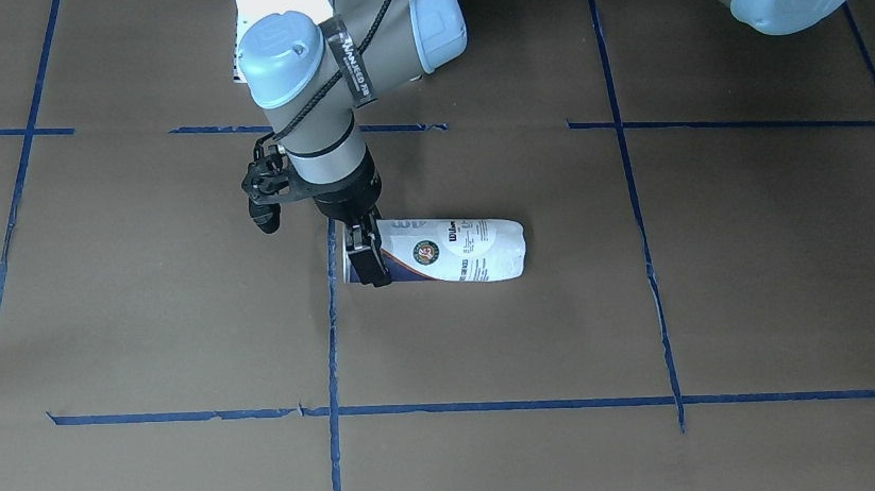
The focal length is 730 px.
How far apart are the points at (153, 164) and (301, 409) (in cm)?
39.1
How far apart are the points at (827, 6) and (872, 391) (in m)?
0.450
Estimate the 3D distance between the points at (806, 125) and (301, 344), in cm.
77.3
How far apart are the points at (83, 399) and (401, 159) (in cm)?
49.4
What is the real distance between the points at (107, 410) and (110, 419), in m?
0.010
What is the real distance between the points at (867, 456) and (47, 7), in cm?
122.7
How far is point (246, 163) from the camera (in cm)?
96.5
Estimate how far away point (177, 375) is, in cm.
84.2
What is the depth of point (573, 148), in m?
1.004
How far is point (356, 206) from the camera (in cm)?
76.1
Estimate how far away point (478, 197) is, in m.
0.961
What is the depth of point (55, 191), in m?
0.931
